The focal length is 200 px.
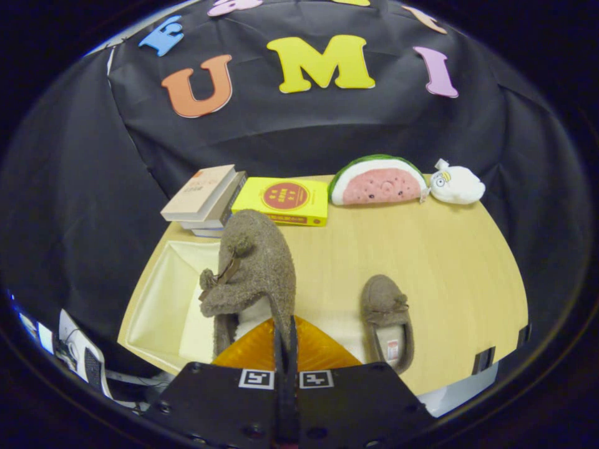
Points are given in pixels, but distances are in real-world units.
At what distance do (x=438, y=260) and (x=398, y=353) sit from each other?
28.6 cm

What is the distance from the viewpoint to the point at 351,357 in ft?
0.25

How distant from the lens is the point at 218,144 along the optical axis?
77.1cm

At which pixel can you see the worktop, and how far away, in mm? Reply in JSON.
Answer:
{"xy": [438, 262], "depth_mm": 393}

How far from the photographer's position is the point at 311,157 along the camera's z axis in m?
0.81

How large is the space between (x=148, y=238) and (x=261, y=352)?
1175 mm

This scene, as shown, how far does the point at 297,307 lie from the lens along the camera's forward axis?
1.197ft

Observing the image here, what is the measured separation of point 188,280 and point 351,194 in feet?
1.59

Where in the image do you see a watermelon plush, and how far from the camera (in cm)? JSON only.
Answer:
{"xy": [379, 181], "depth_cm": 51.2}

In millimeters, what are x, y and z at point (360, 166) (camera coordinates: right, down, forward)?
(172, -185, 524)

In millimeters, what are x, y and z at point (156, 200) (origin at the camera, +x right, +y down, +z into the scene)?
(-799, -160, 910)

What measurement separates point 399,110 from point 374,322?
2.675ft

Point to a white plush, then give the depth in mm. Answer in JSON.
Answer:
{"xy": [455, 184], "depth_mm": 460}

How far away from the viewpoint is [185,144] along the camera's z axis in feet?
2.48

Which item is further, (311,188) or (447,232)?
(311,188)

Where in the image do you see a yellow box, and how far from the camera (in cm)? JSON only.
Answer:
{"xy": [282, 199], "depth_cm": 55.9}

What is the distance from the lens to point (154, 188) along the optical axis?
0.88m

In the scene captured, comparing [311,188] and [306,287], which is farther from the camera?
[311,188]

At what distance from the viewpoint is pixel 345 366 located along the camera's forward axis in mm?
68

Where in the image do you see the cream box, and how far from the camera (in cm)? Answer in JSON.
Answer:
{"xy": [163, 299], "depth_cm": 30.2}

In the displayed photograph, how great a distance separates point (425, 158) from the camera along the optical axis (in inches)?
28.95

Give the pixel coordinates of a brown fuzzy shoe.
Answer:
(254,268)

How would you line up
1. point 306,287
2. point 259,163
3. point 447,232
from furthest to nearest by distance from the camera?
point 259,163 → point 447,232 → point 306,287
